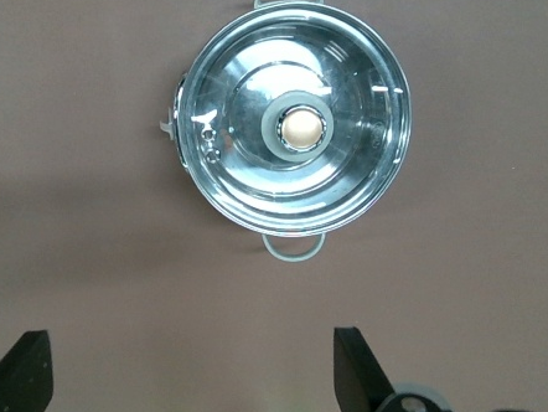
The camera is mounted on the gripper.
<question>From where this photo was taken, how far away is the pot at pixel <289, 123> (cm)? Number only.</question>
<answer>44.8</answer>
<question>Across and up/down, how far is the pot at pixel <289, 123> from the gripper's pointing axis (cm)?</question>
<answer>right: 7.4, then up: 6.2</answer>
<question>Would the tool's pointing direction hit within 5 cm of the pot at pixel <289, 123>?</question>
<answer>nope</answer>
